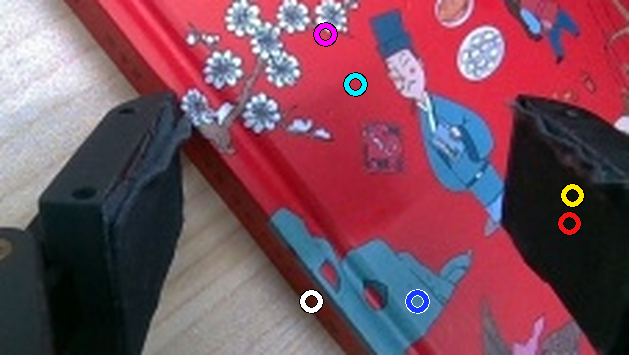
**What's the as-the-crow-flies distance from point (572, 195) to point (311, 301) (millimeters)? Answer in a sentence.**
A string stretched from point (572, 195) to point (311, 301) would measure 53 mm.

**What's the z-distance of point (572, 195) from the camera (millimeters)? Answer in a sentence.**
Point (572, 195) lies at roughly 77 mm from the camera.

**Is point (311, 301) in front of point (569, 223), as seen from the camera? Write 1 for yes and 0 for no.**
0

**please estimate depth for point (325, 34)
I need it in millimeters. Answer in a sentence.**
Measured from the camera, point (325, 34) is 105 mm away.

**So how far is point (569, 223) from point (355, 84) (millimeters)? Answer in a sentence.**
A straight line from point (569, 223) to point (355, 84) would be 43 mm long.

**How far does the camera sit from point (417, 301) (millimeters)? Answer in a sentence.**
Point (417, 301) sits 106 mm from the camera.

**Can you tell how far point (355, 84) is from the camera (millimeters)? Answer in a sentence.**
The estimated depth of point (355, 84) from the camera is 106 mm.

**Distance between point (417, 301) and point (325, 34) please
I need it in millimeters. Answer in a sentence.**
Point (417, 301) and point (325, 34) are 49 mm apart.

